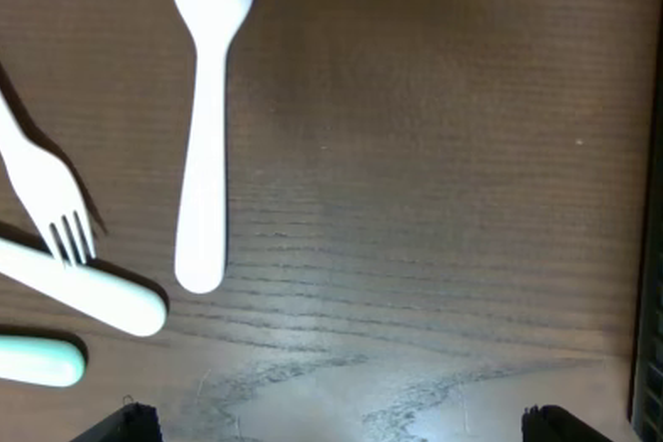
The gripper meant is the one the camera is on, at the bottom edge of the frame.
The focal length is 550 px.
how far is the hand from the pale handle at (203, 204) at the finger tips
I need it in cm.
16.2cm
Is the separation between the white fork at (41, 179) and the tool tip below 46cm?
yep
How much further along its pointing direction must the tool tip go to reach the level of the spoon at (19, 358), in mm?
129mm
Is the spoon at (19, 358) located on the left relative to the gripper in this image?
yep
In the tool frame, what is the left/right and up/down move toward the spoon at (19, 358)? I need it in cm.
14.5cm left, 8.6cm down
